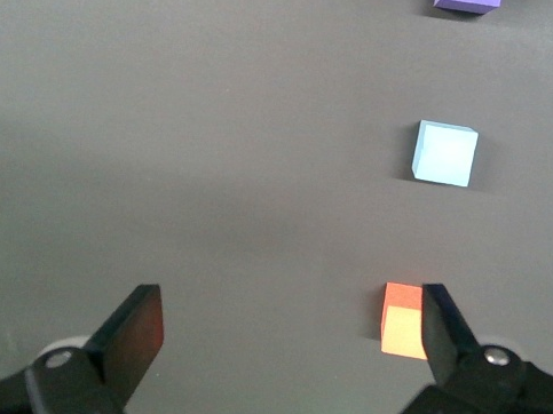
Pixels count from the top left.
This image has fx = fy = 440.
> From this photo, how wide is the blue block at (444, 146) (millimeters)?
61 mm, roughly.
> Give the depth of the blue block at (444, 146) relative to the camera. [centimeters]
49.2 cm.
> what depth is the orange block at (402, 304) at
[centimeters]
About 53.7 cm from the camera.
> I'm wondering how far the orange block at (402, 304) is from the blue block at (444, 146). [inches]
Roughly 7.9 in in a straight line.
